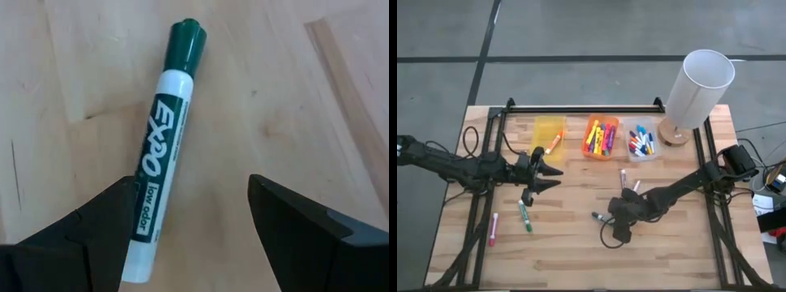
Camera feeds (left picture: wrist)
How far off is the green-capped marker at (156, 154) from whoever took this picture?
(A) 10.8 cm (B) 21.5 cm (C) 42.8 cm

A

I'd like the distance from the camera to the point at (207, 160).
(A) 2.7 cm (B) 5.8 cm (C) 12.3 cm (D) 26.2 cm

C

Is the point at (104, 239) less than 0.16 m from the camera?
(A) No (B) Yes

B

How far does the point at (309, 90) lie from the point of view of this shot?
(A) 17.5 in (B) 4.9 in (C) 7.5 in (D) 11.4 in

B

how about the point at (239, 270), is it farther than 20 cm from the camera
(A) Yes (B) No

B

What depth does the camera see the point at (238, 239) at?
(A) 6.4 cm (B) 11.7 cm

B

